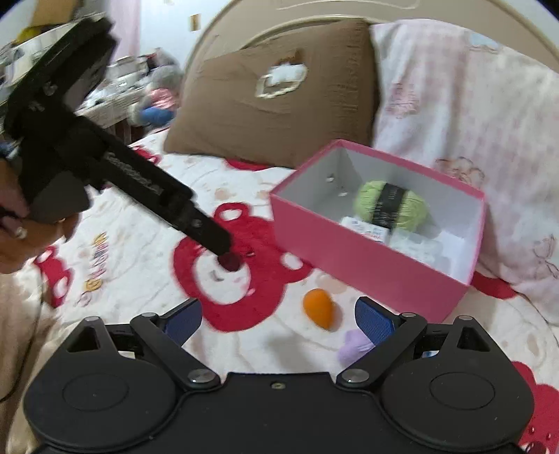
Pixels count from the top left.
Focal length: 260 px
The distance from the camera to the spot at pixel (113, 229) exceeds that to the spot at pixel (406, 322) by 41.5 cm.
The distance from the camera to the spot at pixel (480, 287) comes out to 31.6 cm.
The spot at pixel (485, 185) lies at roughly 31.7 cm from the camera.
